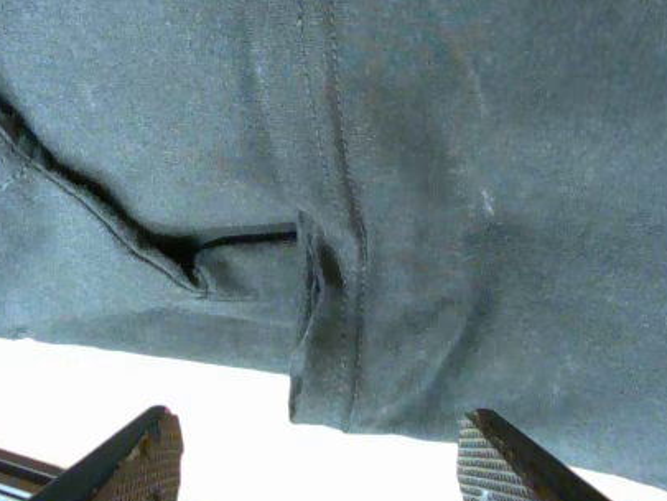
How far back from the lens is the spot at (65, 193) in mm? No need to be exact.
170
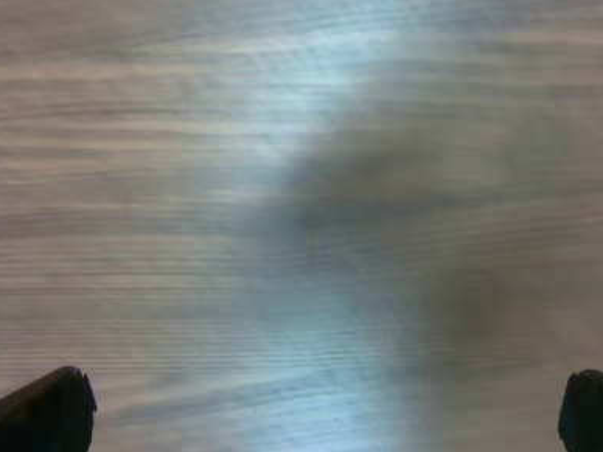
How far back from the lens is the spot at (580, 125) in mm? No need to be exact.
216
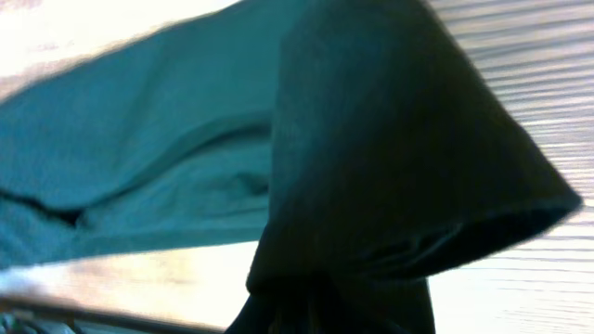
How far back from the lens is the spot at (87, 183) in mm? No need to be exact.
266
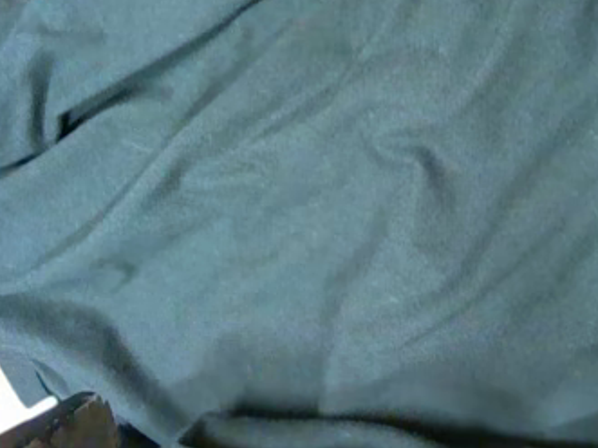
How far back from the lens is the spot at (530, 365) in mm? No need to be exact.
212
